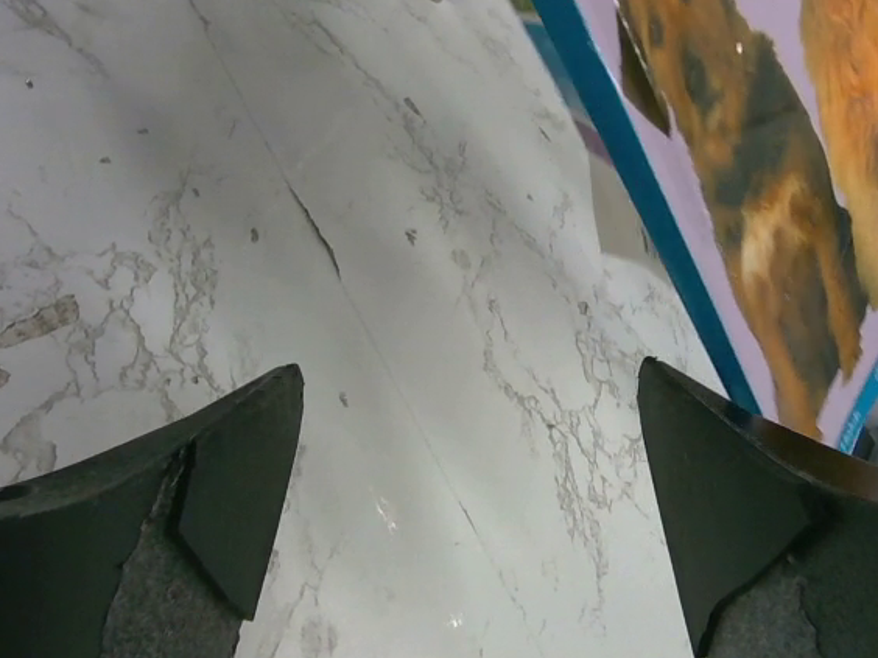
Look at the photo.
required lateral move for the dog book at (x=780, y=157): right
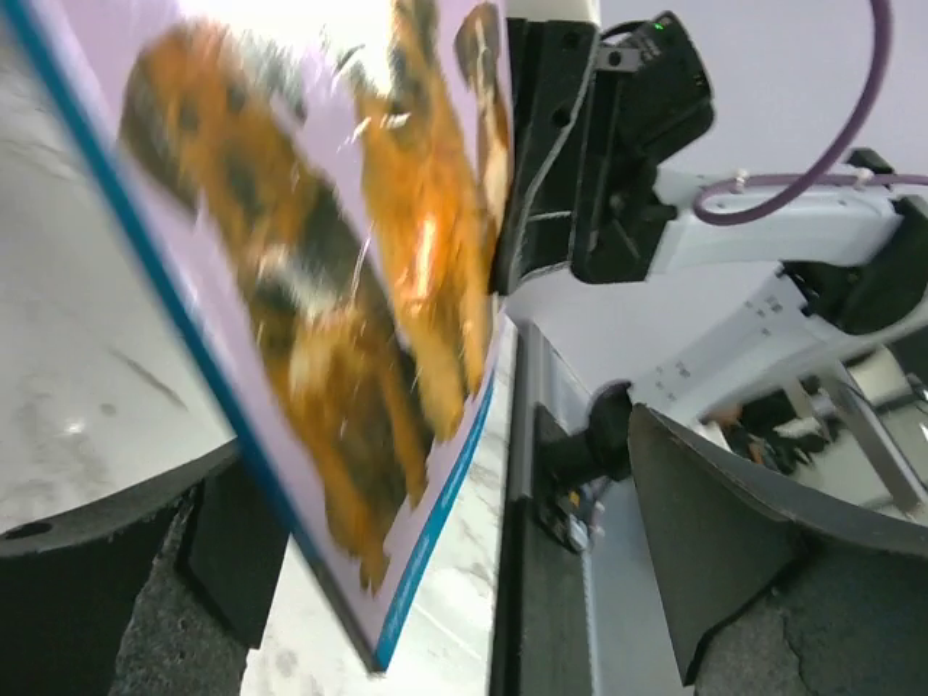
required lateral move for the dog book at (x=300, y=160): left
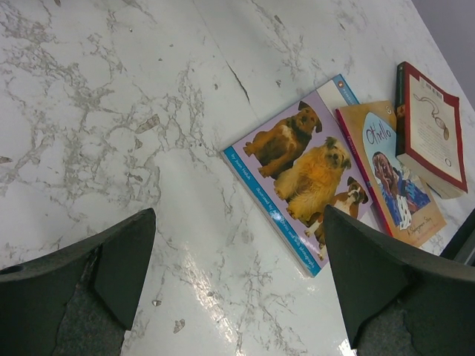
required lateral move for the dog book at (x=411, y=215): right
